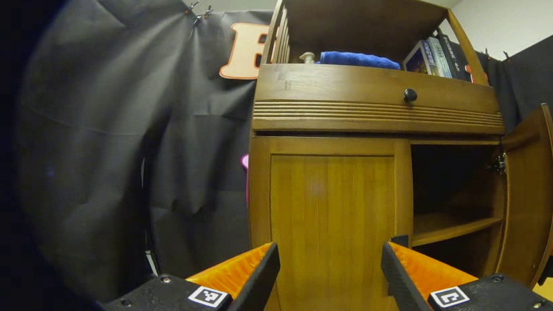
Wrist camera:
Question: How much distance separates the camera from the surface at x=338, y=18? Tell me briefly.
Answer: 0.586 m, roughly.

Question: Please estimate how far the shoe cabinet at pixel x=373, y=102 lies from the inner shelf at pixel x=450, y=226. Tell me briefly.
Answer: Somewhere around 0.360 m.

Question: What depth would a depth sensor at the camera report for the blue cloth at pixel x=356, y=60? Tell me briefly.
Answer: Looks like 0.363 m.

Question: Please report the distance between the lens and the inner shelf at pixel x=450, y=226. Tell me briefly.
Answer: 0.333 m or so.

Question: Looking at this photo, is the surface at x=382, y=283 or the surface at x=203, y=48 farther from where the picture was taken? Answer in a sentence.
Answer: The surface at x=203, y=48 is further away.

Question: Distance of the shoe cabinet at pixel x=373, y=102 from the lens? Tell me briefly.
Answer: 0.321 m.

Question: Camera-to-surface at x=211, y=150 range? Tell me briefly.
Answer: 0.709 m, roughly.

